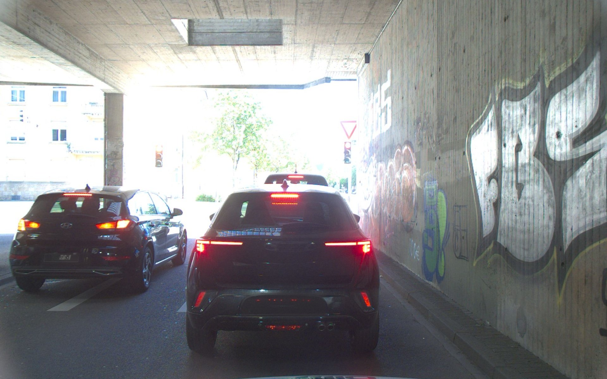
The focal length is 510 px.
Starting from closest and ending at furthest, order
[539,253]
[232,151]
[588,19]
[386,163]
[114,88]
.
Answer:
[588,19] → [539,253] → [386,163] → [114,88] → [232,151]

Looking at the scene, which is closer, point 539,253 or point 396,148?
point 539,253

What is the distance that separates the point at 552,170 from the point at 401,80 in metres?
5.95

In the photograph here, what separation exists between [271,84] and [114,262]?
1182cm

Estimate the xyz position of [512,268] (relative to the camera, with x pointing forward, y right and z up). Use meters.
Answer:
(5.07, 2.03, -0.78)

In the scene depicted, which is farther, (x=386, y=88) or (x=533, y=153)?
(x=386, y=88)

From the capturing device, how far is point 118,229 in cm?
667

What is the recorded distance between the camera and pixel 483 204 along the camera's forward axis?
19.2 ft

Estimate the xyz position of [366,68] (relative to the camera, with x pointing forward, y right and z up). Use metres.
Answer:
(14.24, 1.63, 3.14)

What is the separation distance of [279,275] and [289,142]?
7237cm

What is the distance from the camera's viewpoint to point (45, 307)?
6.34 metres

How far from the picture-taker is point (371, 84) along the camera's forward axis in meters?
13.5

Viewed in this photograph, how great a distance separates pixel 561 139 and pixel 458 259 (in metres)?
2.81

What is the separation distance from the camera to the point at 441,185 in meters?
7.34

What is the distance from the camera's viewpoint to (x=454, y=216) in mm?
6820

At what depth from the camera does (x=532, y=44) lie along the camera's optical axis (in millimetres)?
4679

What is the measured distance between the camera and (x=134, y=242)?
6.81 metres

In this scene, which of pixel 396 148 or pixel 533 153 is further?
pixel 396 148

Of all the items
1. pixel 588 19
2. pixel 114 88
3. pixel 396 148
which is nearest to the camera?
pixel 588 19

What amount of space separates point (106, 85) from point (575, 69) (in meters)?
12.7

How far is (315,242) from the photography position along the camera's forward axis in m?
4.27

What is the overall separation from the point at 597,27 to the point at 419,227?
5.22m

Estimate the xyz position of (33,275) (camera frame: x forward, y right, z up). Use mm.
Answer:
(6411, -3456, -1067)
